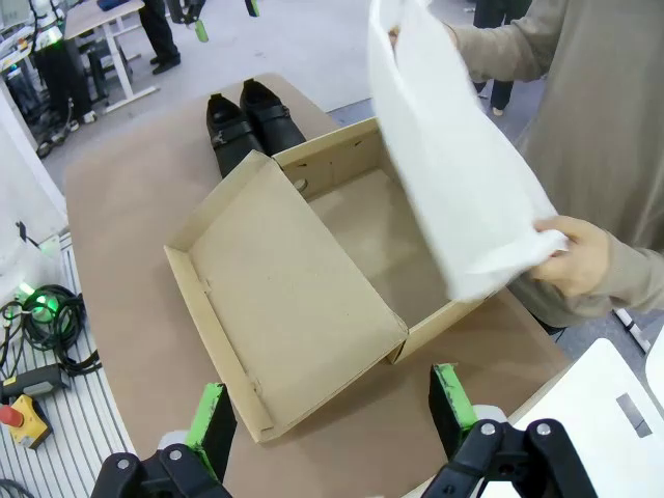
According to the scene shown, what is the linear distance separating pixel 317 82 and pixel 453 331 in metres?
1.992

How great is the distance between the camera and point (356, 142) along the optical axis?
572mm

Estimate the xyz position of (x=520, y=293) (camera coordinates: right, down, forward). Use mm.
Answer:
(328, 55, 582)

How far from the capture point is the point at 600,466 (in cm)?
29.2

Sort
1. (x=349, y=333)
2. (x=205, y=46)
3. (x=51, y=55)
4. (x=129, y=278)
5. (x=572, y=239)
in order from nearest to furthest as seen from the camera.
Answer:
(x=572, y=239)
(x=349, y=333)
(x=129, y=278)
(x=51, y=55)
(x=205, y=46)

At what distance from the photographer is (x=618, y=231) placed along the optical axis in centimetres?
38.4

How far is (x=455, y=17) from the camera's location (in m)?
2.662

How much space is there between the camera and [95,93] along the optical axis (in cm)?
238.3

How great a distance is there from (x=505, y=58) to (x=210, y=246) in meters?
0.510

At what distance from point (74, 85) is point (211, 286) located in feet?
8.211

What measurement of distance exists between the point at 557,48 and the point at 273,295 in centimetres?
50.5

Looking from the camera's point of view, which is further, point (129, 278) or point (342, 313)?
point (129, 278)

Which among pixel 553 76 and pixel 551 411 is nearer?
pixel 551 411

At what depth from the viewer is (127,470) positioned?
77 millimetres

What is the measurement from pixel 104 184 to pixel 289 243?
600 millimetres

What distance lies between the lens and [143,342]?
21.34 inches

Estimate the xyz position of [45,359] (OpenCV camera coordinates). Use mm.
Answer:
(-621, 218, 652)

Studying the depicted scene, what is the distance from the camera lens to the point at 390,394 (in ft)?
1.489

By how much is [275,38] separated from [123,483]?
119.00 inches

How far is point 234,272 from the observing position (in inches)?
19.78

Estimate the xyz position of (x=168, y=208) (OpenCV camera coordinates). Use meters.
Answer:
(-0.308, -0.103, 0.691)

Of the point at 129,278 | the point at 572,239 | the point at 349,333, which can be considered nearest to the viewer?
the point at 572,239
